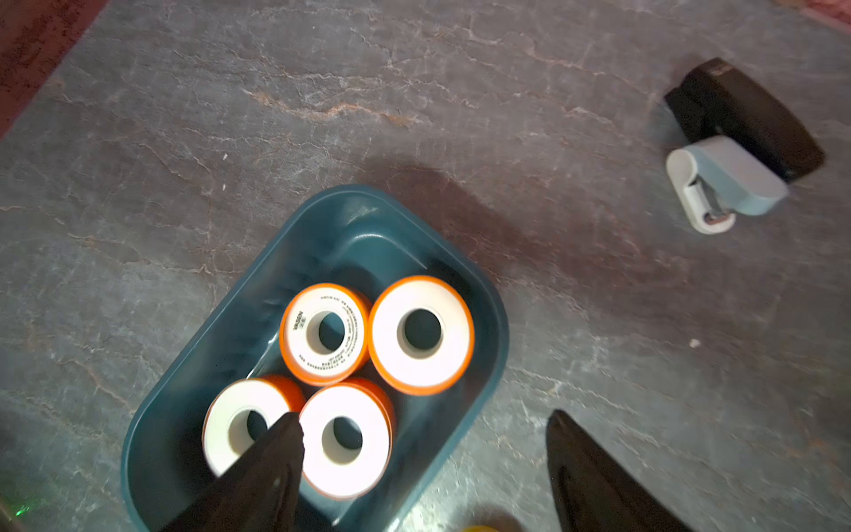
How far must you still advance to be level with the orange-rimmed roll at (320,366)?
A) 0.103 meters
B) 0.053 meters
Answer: A) 0.103 meters
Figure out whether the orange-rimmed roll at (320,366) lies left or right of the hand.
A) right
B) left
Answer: B) left
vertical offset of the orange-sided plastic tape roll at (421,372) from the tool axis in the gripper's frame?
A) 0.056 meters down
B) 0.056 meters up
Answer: A) 0.056 meters down
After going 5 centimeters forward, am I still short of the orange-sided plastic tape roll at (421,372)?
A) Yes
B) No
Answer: A) Yes
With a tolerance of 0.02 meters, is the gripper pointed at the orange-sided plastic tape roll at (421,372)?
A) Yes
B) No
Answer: B) No
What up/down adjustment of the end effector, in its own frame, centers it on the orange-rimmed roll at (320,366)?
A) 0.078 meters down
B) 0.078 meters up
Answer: A) 0.078 meters down
